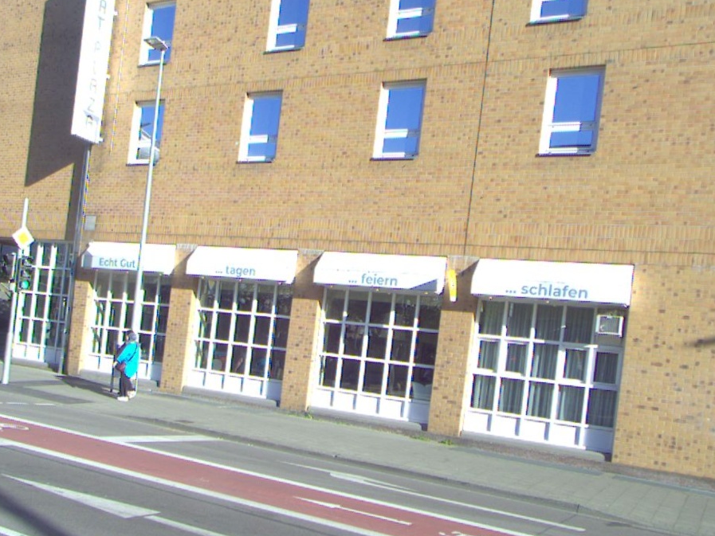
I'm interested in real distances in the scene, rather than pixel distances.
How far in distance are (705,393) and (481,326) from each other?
4.66 meters

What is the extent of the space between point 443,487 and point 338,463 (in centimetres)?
197

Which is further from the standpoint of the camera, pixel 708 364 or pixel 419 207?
pixel 419 207

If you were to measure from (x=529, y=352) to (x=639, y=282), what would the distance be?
2534 mm

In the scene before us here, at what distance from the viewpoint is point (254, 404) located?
770 inches

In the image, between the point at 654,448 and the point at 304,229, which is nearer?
the point at 654,448

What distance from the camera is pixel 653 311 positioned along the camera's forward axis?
16.0 metres

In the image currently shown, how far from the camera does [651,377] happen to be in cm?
1583

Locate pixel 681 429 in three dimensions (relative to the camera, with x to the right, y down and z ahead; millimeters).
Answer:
(6136, 2999, 15481)

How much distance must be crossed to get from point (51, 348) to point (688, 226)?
21.2m

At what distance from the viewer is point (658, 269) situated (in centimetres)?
1613

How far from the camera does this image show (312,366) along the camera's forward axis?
1910 cm

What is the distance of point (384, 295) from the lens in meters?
19.1

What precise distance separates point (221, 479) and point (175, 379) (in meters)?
11.6

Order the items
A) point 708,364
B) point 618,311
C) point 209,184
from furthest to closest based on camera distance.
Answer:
1. point 209,184
2. point 618,311
3. point 708,364

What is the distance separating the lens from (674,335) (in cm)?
1580

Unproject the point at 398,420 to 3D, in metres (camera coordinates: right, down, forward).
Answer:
(0.91, 3.39, 18.01)

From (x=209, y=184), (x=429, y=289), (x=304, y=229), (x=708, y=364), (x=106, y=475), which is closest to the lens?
(x=106, y=475)

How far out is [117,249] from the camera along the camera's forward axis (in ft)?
72.4

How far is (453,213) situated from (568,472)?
607 centimetres

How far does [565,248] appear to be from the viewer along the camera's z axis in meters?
16.9

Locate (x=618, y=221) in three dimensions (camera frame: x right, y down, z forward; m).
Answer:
(5.16, -0.85, 16.59)

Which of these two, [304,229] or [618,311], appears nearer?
[618,311]
